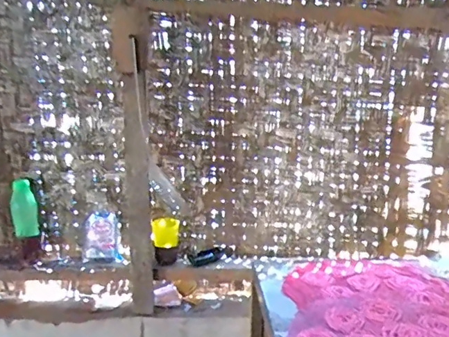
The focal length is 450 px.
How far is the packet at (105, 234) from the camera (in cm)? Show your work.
Endpoints: (103, 212), (103, 262)
Physical size ≈ 14.8 cm
Apparent size = 262 − 212 = 50 px
Depth = focal length × physical size ÷ apparent size = 450 × 14.8 ÷ 50 = 133.2 cm
